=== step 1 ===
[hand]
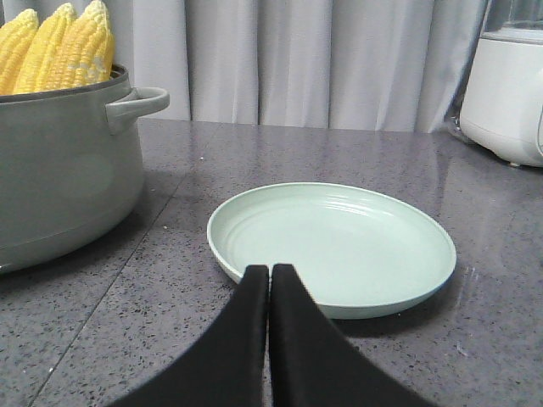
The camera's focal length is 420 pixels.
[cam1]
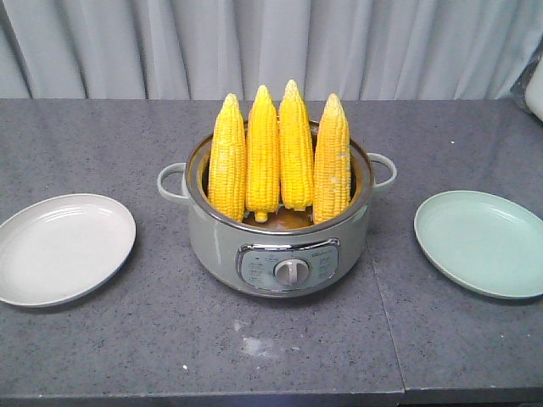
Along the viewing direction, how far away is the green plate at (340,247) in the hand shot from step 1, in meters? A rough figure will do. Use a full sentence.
Looking through the camera, the green plate at (340,247) in the hand shot from step 1 is about 0.36m away.
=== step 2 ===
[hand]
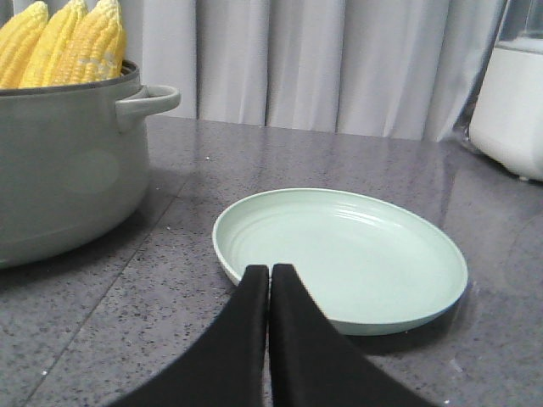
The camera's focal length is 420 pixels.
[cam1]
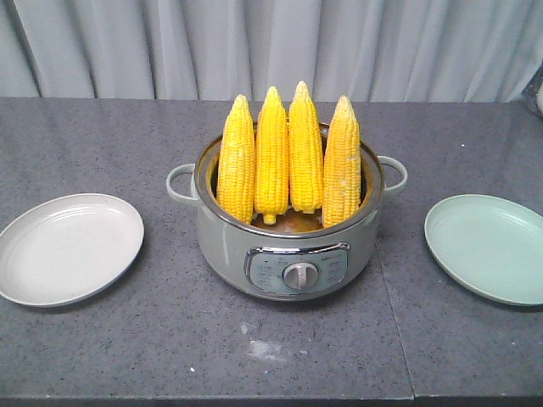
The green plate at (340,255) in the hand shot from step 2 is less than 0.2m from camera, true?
No
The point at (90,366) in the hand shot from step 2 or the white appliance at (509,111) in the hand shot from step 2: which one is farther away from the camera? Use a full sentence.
Between the white appliance at (509,111) in the hand shot from step 2 and the point at (90,366) in the hand shot from step 2, the one that lies farther from the camera is the white appliance at (509,111) in the hand shot from step 2.
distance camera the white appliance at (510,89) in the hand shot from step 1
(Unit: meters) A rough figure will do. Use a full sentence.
The white appliance at (510,89) in the hand shot from step 1 lies at roughly 0.57m from the camera.
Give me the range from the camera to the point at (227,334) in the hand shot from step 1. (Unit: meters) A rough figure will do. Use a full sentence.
The point at (227,334) in the hand shot from step 1 is at a depth of 0.08m.
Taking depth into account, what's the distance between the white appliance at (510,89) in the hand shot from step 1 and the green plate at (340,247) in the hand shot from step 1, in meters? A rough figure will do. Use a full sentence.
The distance separating the white appliance at (510,89) in the hand shot from step 1 and the green plate at (340,247) in the hand shot from step 1 is roughly 0.38m.
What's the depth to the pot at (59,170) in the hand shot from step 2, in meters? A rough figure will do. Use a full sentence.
The distance between the lens and the pot at (59,170) in the hand shot from step 2 is 0.29m.
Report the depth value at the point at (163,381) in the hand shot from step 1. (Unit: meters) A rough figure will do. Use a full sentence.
The distance between the lens and the point at (163,381) in the hand shot from step 1 is 0.06m.
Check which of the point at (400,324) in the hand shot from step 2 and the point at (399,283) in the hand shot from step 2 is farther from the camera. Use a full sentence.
Given the point at (400,324) in the hand shot from step 2 and the point at (399,283) in the hand shot from step 2, the farther one from the lens is the point at (399,283) in the hand shot from step 2.
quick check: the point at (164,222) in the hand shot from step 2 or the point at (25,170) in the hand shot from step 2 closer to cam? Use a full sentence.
Between the point at (164,222) in the hand shot from step 2 and the point at (25,170) in the hand shot from step 2, the lens is nearest to the point at (25,170) in the hand shot from step 2.
